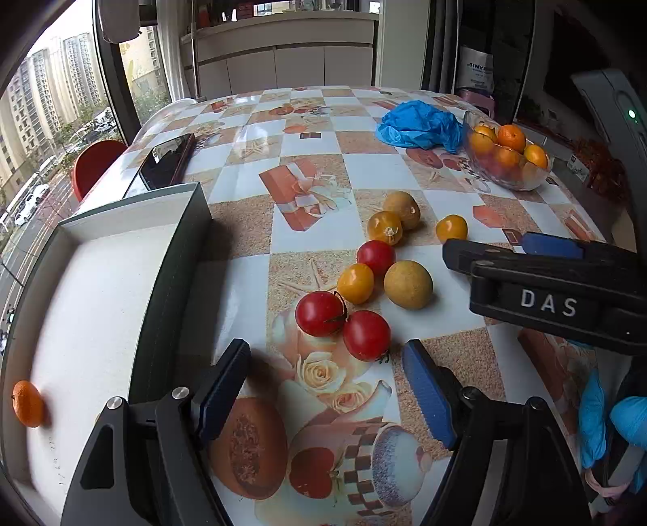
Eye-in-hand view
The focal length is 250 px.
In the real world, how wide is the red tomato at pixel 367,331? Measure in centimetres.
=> 2.2
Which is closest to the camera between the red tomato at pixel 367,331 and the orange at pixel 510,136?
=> red tomato
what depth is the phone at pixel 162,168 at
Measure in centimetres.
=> 23.2
